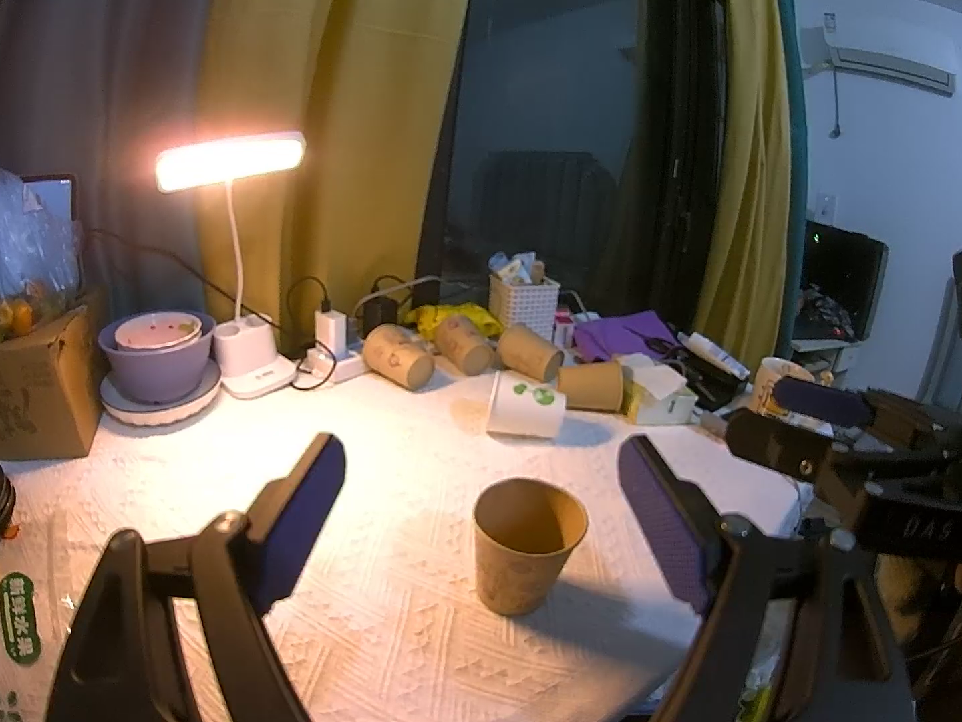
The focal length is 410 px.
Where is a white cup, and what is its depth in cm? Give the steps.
Position in the image: (524, 406)
Edges: (490, 401), (565, 411)
Apparent span = sqrt((565 - 490)^2 + (411 - 401)^2) = 76 px
Physical span: about 8.4 cm
Depth = focal length * physical span / apparent span = 410 * 8.4 / 76 = 45.3 cm
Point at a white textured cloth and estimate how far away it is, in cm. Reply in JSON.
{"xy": [390, 650], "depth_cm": 19.9}
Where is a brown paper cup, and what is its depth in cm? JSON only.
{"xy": [528, 524], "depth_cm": 26.9}
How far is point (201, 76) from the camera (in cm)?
33.1
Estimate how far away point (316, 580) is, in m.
0.242
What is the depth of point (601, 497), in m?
0.367
